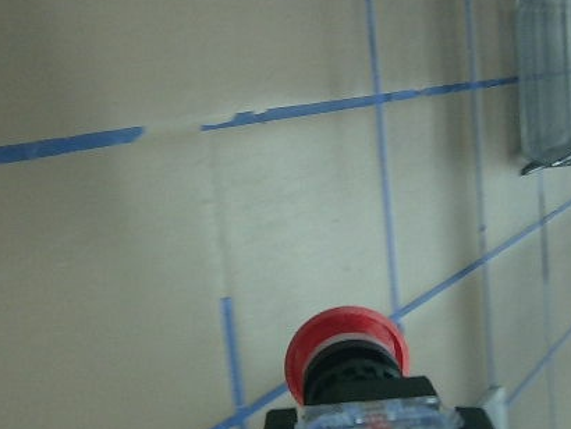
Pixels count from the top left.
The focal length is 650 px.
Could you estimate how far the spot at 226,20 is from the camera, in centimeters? About 52 centimeters
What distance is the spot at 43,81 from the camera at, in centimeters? About 40 centimeters
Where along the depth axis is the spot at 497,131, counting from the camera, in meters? About 0.92 meters
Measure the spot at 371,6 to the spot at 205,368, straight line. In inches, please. About 16 inches
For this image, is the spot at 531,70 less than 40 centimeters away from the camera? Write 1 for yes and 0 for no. 0
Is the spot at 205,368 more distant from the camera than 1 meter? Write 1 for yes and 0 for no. 0
